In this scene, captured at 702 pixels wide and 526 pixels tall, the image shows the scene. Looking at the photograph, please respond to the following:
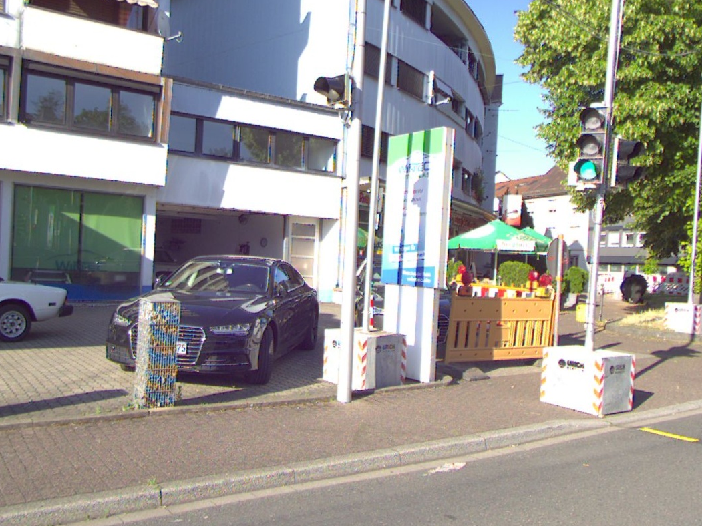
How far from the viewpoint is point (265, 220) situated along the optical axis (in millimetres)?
23056

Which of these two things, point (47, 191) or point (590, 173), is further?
point (47, 191)

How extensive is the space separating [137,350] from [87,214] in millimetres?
11875

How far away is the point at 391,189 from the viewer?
28.6 feet

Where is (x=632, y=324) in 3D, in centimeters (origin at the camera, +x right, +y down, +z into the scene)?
(630, 133, 1567)

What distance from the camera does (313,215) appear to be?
70.5 feet

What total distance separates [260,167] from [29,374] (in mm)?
13067

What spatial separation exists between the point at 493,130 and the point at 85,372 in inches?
1505

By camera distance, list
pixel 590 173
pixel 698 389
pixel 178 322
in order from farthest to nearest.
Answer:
pixel 698 389, pixel 590 173, pixel 178 322

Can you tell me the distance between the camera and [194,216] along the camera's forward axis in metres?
25.7

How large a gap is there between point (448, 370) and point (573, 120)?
138 inches

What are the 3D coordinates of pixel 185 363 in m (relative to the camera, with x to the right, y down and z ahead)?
(-1.78, 1.03, 6.89)

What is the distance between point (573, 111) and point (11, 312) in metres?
8.32

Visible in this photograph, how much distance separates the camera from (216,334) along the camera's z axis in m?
6.96

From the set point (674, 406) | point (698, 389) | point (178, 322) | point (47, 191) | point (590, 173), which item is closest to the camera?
point (178, 322)

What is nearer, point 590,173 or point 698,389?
point 590,173

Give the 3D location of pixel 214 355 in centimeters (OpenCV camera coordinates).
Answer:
(-148, 95, 694)

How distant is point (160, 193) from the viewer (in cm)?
1761

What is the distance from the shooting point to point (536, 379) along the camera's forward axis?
26.1 feet

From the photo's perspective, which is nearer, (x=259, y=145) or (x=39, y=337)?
(x=39, y=337)

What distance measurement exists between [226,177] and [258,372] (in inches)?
480

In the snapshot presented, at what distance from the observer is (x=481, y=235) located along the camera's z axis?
21825mm

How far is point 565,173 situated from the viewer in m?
8.02
